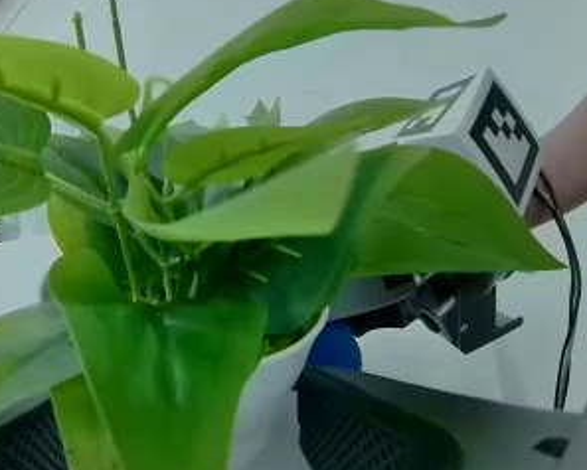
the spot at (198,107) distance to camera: 88.0cm.
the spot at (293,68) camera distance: 74.1cm.
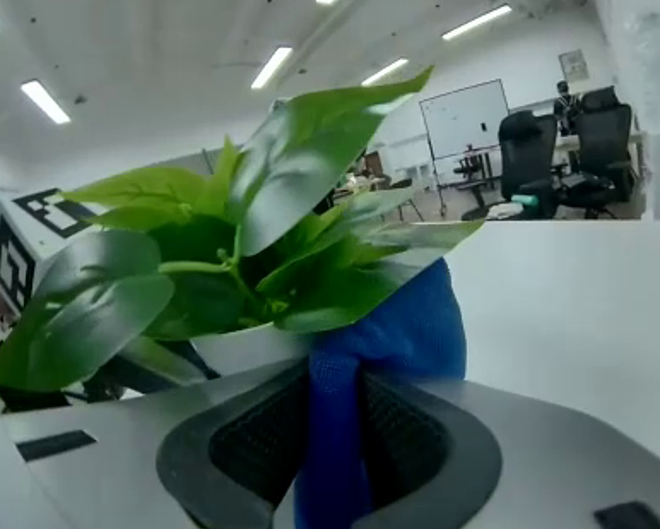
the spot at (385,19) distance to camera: 303.5cm.
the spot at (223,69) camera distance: 375.7cm.
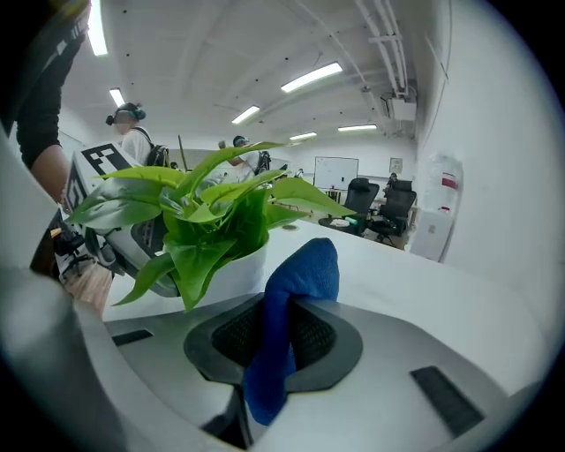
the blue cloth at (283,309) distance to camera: 8.4cm.
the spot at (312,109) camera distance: 328.1cm.
